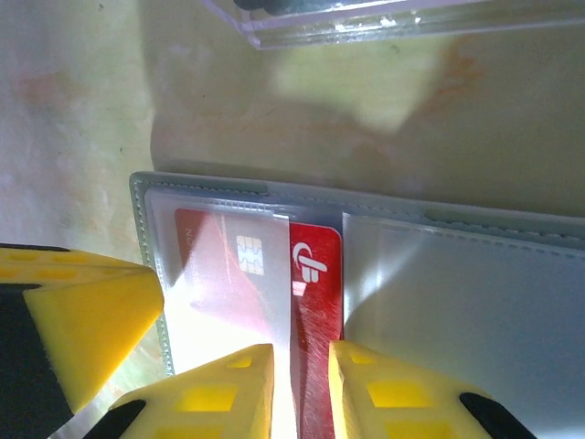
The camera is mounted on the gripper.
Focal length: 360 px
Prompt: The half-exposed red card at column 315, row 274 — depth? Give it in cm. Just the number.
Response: 9.3

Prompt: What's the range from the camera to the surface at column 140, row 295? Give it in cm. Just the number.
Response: 11.0

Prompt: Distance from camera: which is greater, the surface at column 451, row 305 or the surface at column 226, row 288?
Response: surface at column 226, row 288

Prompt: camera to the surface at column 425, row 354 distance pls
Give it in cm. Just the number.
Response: 8.8

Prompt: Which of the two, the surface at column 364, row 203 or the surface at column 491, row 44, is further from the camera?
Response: surface at column 364, row 203

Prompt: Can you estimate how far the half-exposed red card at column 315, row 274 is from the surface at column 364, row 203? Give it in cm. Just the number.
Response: 2.3

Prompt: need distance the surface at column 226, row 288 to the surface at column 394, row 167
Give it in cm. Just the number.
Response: 6.7

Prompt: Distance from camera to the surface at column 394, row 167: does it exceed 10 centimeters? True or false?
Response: False

